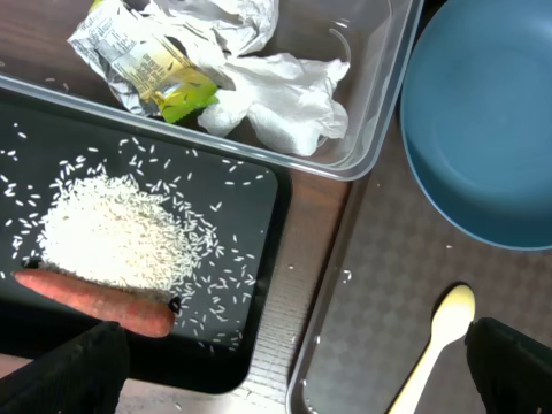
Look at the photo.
fingertip-to-black tray at (14,323) distance = 31.9 centimetres
